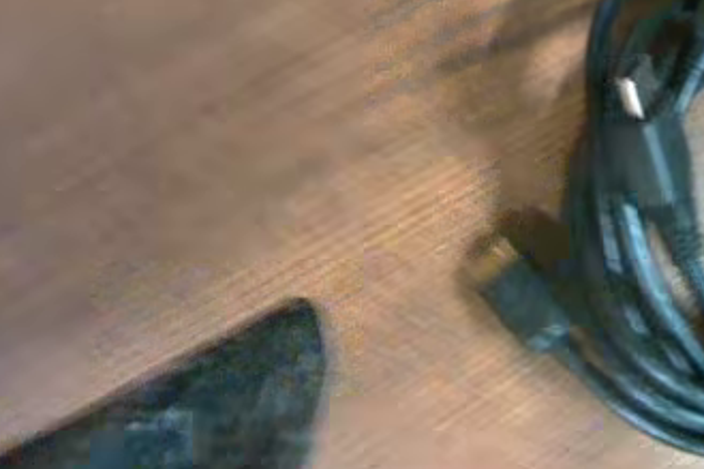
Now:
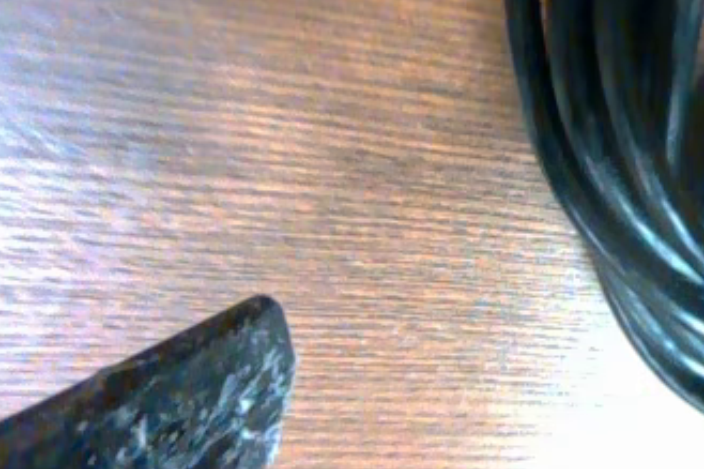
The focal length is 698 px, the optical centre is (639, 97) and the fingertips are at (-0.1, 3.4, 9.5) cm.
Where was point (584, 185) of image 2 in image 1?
[669, 425]
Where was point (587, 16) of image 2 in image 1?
[618, 349]
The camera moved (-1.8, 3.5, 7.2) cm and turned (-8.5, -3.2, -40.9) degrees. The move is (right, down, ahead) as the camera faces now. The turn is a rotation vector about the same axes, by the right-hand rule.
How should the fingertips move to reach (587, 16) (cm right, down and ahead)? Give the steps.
Same point in image 1: (618, 349)
Lens distortion: small
Without the rotation = (618, 349) rotated by (8.5, 3.2, 40.9) degrees = (535, 186)
Disparity in y = 186 − 16 = 170 px
Pixels from centre = 186 − 97 = 89 px
Depth = (focal length × move down − pixels from centre × move ahead) / disparity = (698 × 3.5 − 89 × 7.2) / 170 = (2443 − 640.8) / 170 = 1802.2 / 170 = 10.6 cm
Right of the camera = (x − centre x) × depth / focal length = (587 − 639) × 10.6 / 698 = -0.8 cm
Down from the camera = (y − centre y) × depth / focal length = (16 − 97) × 10.6 / 698 = -1.2 cm
From the fingertips = (right, down, depth) − fingertips = (-0.8, -1.2, 10.6) − (-0.1, 3.4, 9.5) = (-0.7, -4.6, 1.1) cm
Is that point where the fingertips would close? no
